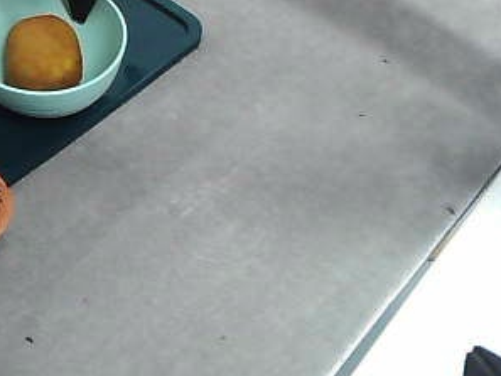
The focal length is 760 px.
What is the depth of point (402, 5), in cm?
71.7
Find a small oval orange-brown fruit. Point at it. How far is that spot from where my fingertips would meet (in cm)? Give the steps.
Where the fingertips would meet: at (189, 371), depth ~ 12.3 cm
Small oval orange-brown fruit: at (44, 61), depth ~ 56.0 cm
Ahead = object depth - fingertip depth = 56.0 - 12.3 = 43.7 cm
Right of the fingertips ~ -10.2 cm
Down from the fingertips ~ -12.2 cm
Distance = sqrt(ahead**2 + right**2 + down**2) = sqrt(43.7**2 + (-10.2)**2 + (-12.2)**2) = 46.5 cm
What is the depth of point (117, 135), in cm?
58.5
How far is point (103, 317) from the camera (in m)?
0.49
